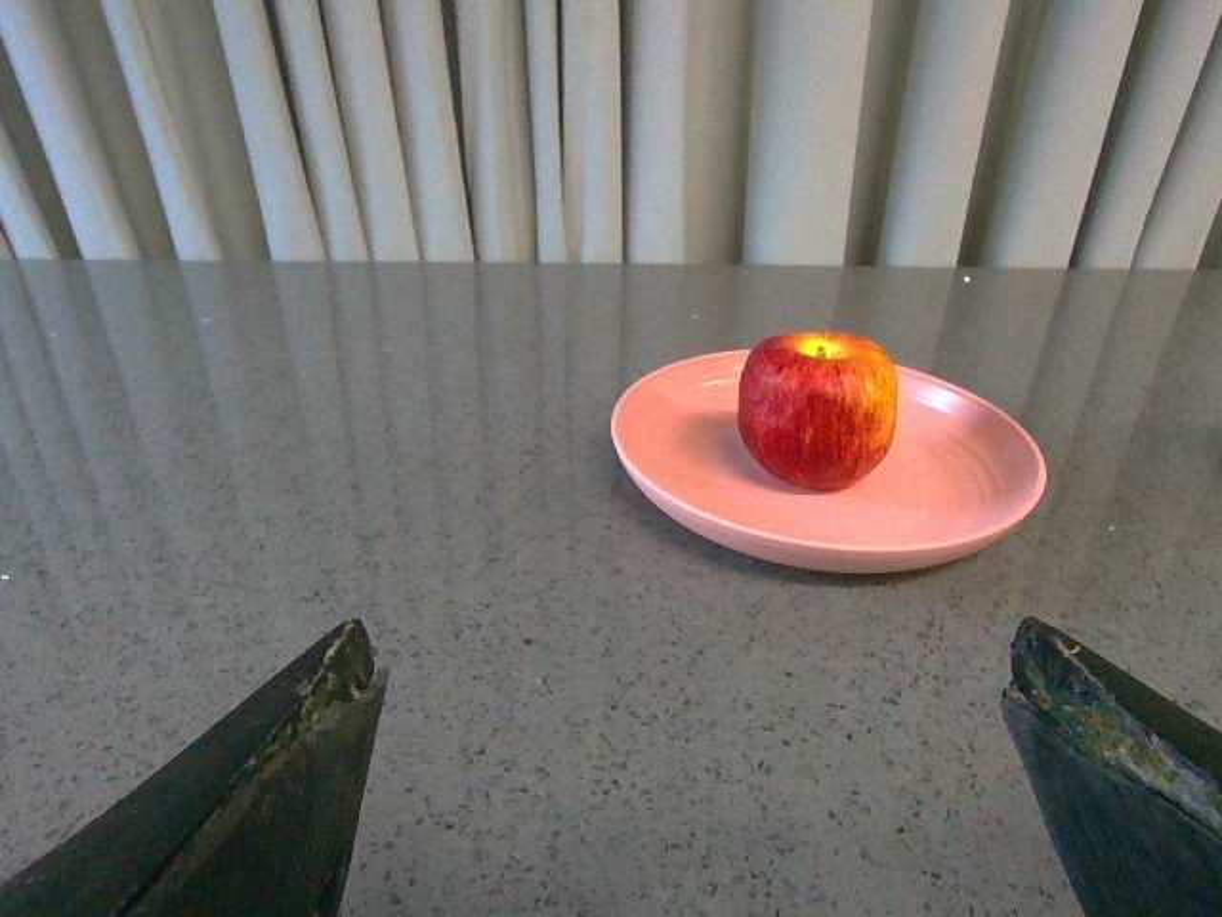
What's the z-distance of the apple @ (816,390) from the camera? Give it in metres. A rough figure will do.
about 0.32 metres
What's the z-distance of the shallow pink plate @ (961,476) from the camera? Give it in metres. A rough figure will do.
about 0.35 metres
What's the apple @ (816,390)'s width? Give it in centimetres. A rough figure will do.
about 7 centimetres
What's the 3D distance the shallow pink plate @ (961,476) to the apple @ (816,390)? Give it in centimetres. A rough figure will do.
about 9 centimetres
